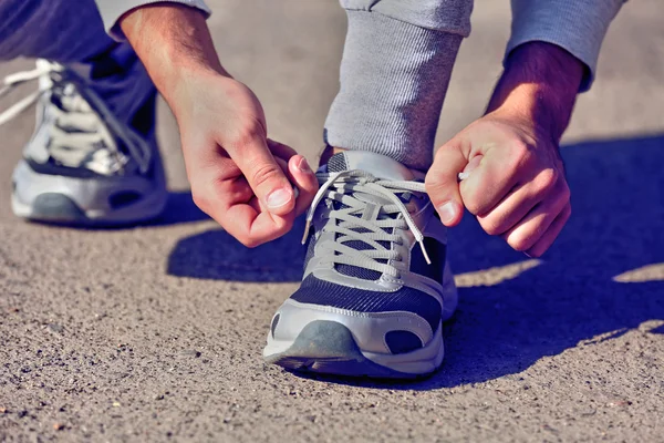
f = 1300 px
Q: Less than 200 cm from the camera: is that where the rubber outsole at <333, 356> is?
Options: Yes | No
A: Yes
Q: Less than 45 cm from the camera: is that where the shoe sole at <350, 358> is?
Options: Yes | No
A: No
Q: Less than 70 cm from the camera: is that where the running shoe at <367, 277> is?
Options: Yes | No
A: No
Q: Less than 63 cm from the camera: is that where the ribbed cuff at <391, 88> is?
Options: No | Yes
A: No
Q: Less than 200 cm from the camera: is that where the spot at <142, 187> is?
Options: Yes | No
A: Yes
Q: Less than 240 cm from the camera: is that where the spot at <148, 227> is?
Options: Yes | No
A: Yes
